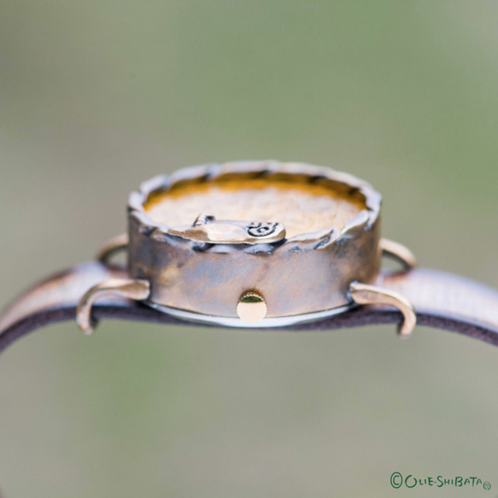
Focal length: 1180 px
So is the hammered metal bezel at <261, 172> further from the camera than 4in, would you say?

Yes

So how far away from us is the surface at <129, 298> in this picture in inches?

5.7in

Compute the depth of the watch lug at <108, 290> in camera coordinates. In inches, please.

5.5in

Kindly provide the distance between the watch lug at <108, 290> and the watch crown at <251, 307>. In inches, please.

0.7in

